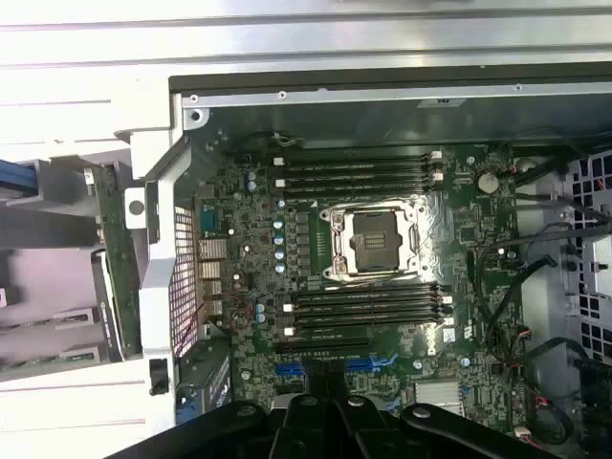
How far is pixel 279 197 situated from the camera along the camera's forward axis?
357mm

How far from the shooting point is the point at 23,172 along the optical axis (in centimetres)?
31.8

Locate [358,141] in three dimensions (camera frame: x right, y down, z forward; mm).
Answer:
(48, -84, 340)

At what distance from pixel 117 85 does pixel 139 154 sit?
0.041 meters

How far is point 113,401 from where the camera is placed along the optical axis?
36.8 cm

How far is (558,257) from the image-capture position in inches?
14.76

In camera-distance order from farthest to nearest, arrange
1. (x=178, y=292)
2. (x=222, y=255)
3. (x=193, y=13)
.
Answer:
(x=193, y=13) → (x=222, y=255) → (x=178, y=292)

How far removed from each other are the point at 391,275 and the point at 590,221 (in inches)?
7.65

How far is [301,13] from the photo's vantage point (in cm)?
38.3

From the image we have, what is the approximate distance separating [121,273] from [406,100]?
0.845 ft

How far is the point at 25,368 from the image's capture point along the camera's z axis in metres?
0.354

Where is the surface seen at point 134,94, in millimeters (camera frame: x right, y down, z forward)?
(-96, -79, 210)

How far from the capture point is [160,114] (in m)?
0.209

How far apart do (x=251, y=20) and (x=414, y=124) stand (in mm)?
215

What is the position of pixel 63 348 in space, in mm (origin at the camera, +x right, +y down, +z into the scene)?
(-235, 111, 362)

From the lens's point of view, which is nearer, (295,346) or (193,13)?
(295,346)

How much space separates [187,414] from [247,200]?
0.626 ft

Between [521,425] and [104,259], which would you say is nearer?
[104,259]

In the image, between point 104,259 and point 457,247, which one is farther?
point 457,247

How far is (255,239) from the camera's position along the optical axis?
14.10 inches

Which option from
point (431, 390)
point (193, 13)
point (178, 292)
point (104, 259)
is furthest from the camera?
point (193, 13)

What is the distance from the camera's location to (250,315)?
1.168 feet

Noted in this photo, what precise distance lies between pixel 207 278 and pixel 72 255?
5.82 inches
